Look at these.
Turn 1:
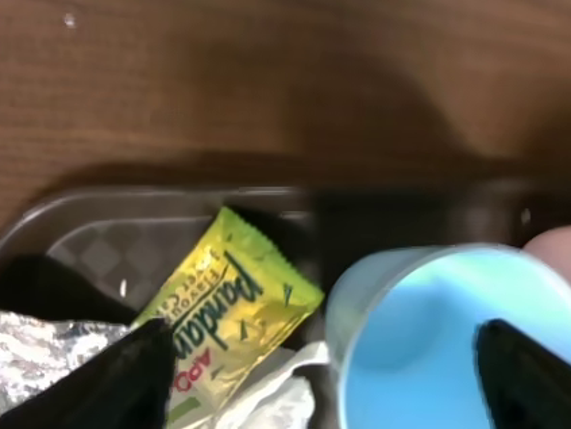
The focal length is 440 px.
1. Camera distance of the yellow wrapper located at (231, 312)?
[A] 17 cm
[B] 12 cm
[A] 17 cm
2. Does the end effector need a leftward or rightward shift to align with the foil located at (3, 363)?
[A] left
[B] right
[A] left
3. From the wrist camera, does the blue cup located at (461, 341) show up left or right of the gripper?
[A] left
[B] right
[B] right
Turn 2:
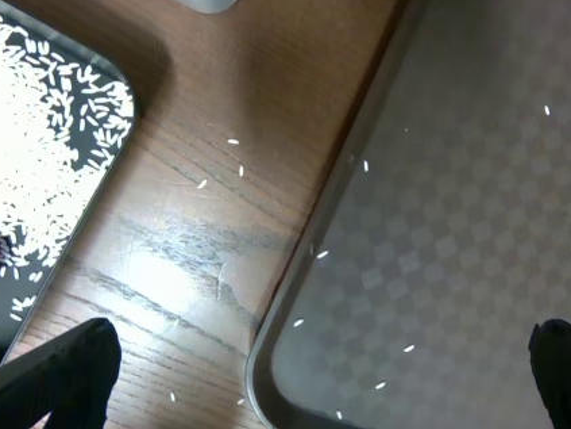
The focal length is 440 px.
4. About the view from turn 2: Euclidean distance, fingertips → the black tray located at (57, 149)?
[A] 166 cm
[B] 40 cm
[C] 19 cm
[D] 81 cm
[C] 19 cm
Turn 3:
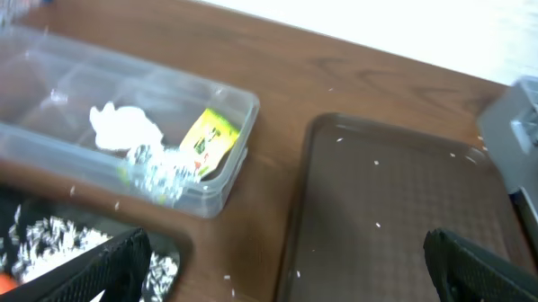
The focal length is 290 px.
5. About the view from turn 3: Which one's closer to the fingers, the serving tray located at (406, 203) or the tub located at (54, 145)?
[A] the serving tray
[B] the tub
[B] the tub
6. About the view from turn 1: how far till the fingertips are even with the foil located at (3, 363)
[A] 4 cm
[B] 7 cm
[A] 4 cm
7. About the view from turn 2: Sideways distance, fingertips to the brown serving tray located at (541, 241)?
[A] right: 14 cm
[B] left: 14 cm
[A] right: 14 cm
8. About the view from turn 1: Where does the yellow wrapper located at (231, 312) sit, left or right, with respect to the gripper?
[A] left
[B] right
[A] left
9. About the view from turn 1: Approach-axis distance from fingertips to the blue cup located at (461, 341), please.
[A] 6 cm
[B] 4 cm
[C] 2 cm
[A] 6 cm
